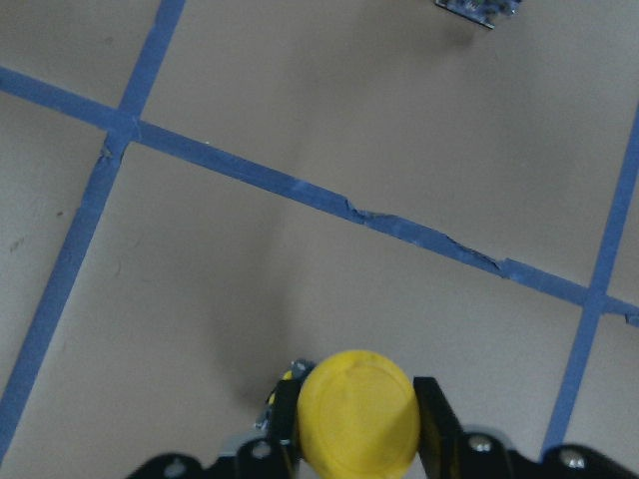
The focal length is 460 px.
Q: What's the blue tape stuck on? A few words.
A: the grey surface
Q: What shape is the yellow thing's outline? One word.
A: Round
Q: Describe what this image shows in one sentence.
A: A wrist camera view of a grey surface marked with a grid of blue tape, with a round yellow object between black gripper parts at the bottom and a small dark patterned object partly visible at the top.
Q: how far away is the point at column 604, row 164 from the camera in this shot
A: 22.9 cm
